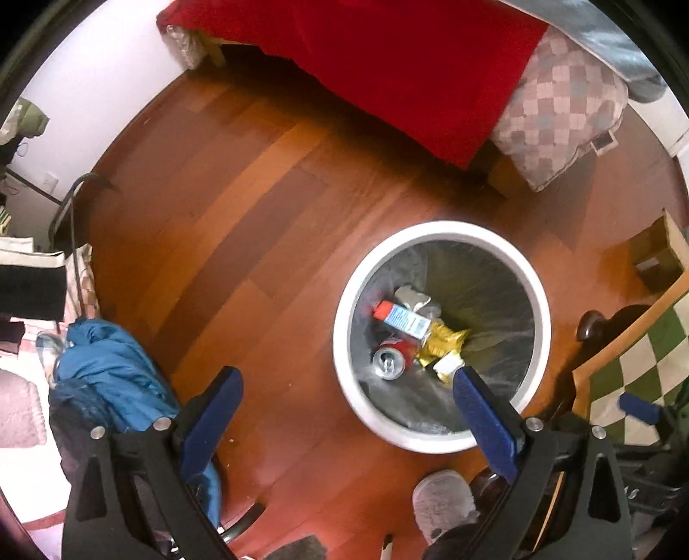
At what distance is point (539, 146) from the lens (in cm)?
28.7

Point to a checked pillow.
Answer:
(564,112)

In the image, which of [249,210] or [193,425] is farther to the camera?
[249,210]

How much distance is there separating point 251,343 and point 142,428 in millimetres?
307

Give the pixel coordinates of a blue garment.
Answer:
(107, 379)

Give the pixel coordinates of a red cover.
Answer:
(388, 60)

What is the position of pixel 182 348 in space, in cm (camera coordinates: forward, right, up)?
(53.3, -39.3, -13.5)

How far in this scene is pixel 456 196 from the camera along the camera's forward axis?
549 millimetres

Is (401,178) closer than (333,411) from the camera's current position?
No

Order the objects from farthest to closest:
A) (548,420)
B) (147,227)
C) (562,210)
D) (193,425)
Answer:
(147,227), (562,210), (548,420), (193,425)

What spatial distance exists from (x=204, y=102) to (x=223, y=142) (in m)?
0.342

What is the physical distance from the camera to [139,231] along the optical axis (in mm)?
617

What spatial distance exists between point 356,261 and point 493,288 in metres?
0.299

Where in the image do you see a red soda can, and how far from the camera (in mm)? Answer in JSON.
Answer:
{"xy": [390, 361], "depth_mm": 383}

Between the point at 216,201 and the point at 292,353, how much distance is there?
1.439ft

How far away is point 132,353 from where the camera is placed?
1.414 ft

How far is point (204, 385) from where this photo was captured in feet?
1.680

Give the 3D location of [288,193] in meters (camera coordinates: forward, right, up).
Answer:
(0.587, -0.139, 0.235)

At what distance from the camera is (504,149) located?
35.7 centimetres

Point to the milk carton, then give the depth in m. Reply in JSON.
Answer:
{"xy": [403, 320], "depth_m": 0.376}

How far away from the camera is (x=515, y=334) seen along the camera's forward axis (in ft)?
0.907

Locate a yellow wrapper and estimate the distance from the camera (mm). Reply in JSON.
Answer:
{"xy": [442, 343], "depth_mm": 417}

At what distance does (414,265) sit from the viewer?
31.9 centimetres
